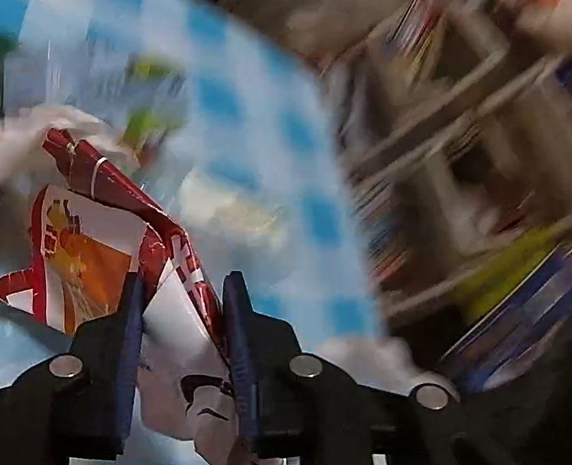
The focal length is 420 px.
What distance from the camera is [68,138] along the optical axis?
126mm

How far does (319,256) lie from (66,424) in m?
0.332

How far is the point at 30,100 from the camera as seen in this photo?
0.174 meters

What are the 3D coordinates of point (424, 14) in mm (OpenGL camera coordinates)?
(394, 540, -966)

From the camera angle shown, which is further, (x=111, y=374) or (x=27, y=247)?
(x=27, y=247)

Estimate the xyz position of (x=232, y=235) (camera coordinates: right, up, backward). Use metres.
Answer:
(-0.030, -0.002, -0.236)

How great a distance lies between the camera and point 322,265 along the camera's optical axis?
38.5 centimetres

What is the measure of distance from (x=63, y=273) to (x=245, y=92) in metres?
0.324

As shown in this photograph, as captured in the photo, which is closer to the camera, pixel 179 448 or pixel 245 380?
pixel 245 380

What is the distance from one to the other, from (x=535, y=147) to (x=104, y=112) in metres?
0.839

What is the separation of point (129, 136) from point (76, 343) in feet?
0.622

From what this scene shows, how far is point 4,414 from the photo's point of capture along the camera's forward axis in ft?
0.185

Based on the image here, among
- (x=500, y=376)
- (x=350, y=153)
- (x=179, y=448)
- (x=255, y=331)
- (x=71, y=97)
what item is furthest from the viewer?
(x=350, y=153)

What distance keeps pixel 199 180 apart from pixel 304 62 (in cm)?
101.8

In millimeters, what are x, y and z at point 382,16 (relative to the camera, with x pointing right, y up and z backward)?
(299, 581, -1055)

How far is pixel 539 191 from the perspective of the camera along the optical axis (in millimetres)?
746

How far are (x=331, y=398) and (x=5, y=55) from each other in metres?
0.252

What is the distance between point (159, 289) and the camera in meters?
0.120

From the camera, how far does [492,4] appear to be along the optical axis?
34.43 inches

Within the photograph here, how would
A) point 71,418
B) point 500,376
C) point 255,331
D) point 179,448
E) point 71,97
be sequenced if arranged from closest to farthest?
point 71,418
point 255,331
point 71,97
point 179,448
point 500,376

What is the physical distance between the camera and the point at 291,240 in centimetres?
36.8

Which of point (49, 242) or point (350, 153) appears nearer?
point (49, 242)

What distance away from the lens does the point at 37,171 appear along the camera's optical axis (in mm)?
136
